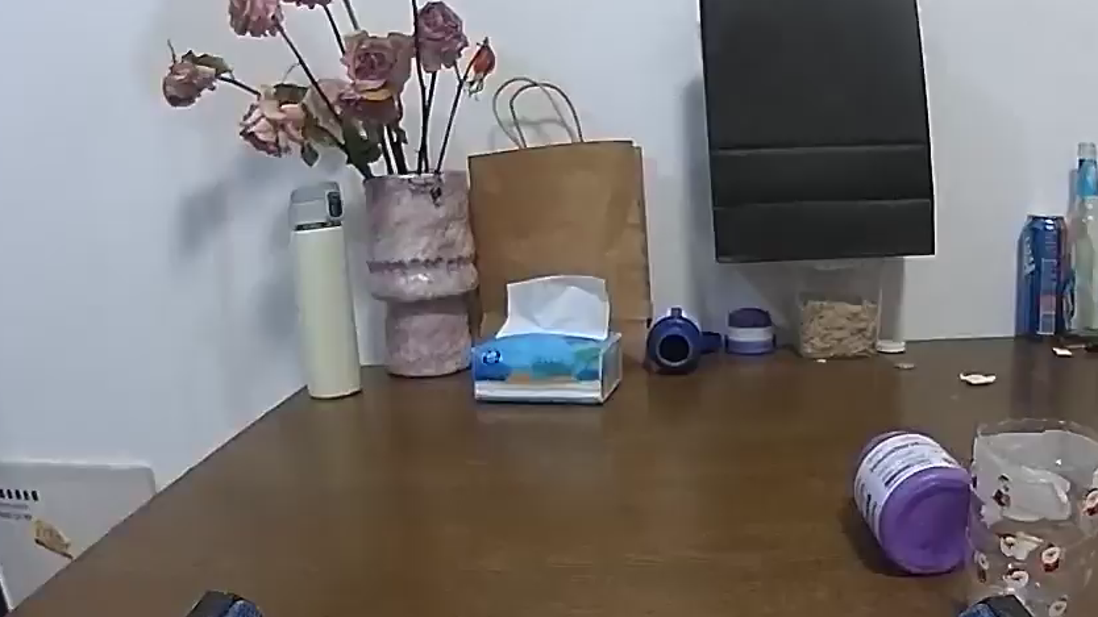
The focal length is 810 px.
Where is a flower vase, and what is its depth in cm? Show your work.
Position in the image: (419, 241)
Edge pixels: (370, 278), (476, 271)
Apparent size = √((476 - 370)² + (278 - 271)²) = 106 px
Physical size ≈ 12.5 cm
Depth = focal length × physical size / apparent size = 810 × 12.5 / 106 = 95.5 cm
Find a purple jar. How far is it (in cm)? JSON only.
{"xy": [910, 484], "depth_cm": 40.4}
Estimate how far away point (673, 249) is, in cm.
101.8
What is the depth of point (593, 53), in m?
0.961
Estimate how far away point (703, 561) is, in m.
0.462
